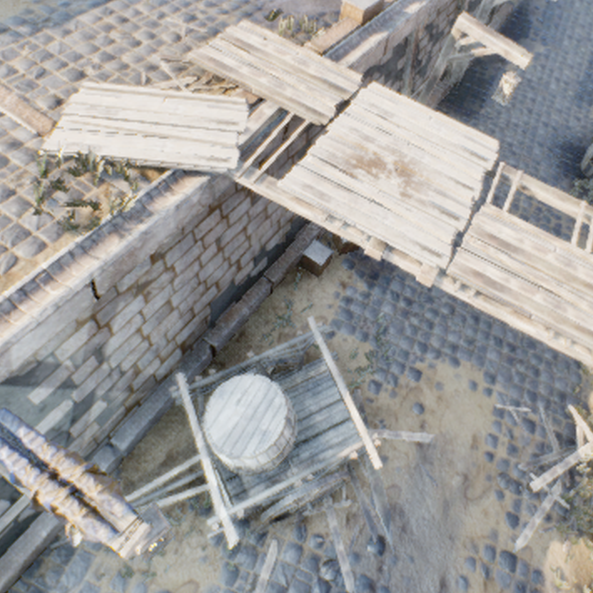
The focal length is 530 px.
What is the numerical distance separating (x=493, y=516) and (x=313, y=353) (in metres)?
3.55

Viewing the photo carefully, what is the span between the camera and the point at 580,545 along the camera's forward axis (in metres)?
7.79

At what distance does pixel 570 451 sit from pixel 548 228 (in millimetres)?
4768

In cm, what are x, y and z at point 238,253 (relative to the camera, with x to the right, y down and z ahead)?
(-82, -68, 800)

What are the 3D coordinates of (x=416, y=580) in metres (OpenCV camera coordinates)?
(1.62, 3.64, 7.41)

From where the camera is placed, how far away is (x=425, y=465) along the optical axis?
8.15 meters

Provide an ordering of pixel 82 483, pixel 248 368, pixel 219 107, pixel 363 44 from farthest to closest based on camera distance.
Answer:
pixel 363 44 → pixel 248 368 → pixel 219 107 → pixel 82 483

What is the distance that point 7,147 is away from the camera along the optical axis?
6.06 m

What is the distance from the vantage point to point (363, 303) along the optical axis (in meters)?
9.44

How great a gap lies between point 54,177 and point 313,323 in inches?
131

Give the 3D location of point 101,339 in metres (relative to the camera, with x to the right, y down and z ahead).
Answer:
(-2.11, 0.42, 6.38)

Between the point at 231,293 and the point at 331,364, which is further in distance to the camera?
the point at 231,293

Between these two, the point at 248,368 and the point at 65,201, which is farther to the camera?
the point at 248,368

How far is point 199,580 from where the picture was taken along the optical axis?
23.7ft

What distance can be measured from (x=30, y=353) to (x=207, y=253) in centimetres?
260

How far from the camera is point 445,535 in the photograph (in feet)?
25.3

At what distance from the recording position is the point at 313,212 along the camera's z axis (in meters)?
5.91

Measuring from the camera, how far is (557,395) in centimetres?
893

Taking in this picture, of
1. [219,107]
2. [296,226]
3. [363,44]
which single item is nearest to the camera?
[219,107]

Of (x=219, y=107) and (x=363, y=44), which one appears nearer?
(x=219, y=107)

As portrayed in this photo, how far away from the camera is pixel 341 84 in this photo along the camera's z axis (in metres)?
6.96

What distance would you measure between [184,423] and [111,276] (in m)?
3.21

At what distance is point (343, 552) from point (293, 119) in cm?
573
